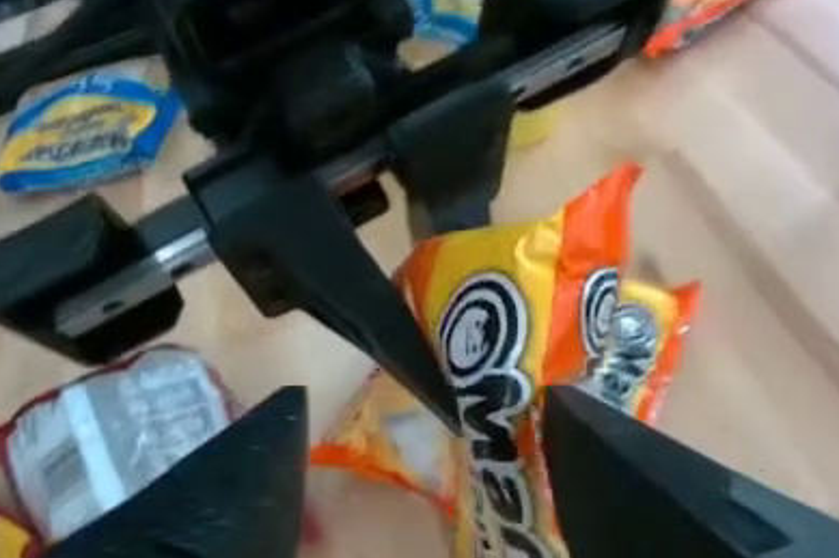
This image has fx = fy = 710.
What's the approach-axis offset to the packet at <523, 416> from the fingertips? A rough figure will do. Reply in plain English. About 2 cm, forward only.
What direction, left or right, puts the gripper in line with the packet at <523, 416>? Reply in plain English. The packet at <523, 416>? right.
